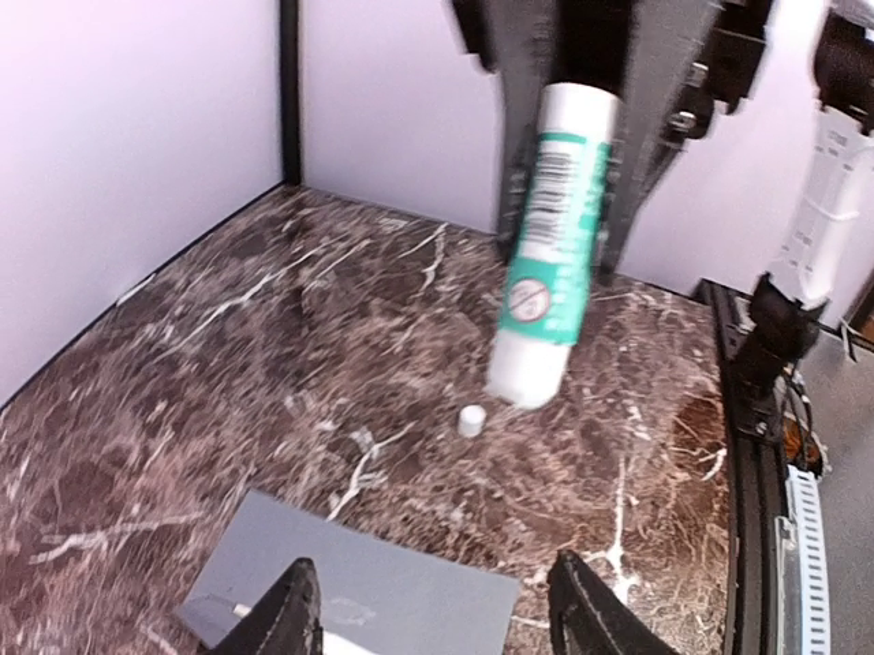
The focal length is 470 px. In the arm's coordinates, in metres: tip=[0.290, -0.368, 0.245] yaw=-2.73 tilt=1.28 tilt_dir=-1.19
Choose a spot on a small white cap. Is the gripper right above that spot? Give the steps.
Small white cap: pixel (471, 416)
Going straight down, the gripper lands: below the image
Offset right in the image ≈ 0.055 m
Offset up in the image ≈ 0.216 m
Image right, in the arm's axes = (cos(yaw), sin(yaw)) = (cos(-2.73), sin(-2.73)) = (-0.916, -0.400)
Image up, in the arm's axes = (-sin(yaw), cos(yaw)) = (0.400, -0.916)
Move = offset right × image right + offset up × image up = 0.055 × (-0.916, -0.400) + 0.216 × (0.400, -0.916) = (0.036, -0.220) m
New position = tip + move = (0.290, -0.368) + (0.036, -0.220) = (0.326, -0.588) m
Length of the move = √(0.036² + (-0.220)²) = 0.223 m
Lined up (within 0.02 m)? 0.223 ≥ 0.02, so no
